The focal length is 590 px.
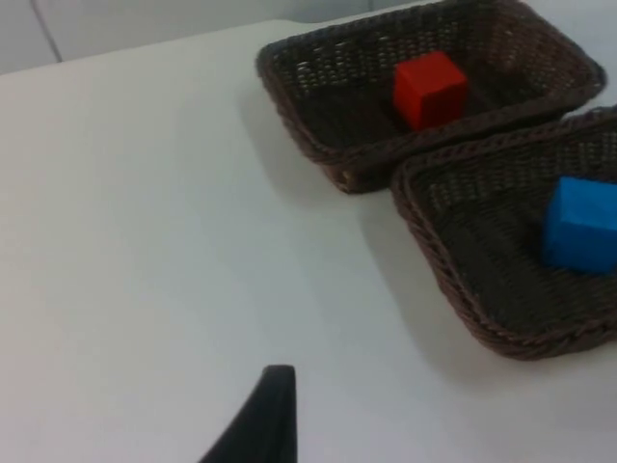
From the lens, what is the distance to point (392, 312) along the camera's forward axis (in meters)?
0.464

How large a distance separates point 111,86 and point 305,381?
17.01 inches

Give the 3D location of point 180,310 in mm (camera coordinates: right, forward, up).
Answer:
(-105, 474, -55)

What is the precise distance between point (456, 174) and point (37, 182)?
0.395 m

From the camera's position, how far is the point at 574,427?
1.314 ft

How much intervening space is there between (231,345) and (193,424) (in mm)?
65

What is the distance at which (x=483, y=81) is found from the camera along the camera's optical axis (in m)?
0.625

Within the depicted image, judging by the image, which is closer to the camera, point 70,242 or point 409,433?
point 409,433

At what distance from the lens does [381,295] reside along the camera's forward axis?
47.5cm

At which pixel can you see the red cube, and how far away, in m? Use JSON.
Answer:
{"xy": [430, 89], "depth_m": 0.533}

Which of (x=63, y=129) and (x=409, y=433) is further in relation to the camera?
(x=63, y=129)

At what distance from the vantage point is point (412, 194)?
45.6 centimetres

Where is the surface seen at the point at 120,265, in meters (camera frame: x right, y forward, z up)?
(-0.164, 0.506, -0.020)

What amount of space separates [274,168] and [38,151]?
244mm

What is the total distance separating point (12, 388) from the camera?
437 millimetres

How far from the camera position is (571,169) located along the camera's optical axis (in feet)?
1.700

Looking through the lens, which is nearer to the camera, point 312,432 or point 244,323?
point 312,432

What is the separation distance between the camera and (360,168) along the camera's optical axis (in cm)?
48.4
